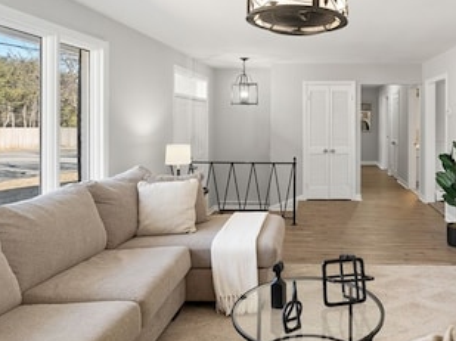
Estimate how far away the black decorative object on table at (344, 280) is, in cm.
251.8
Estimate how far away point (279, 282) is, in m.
2.447
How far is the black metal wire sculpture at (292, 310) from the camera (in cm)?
230.8
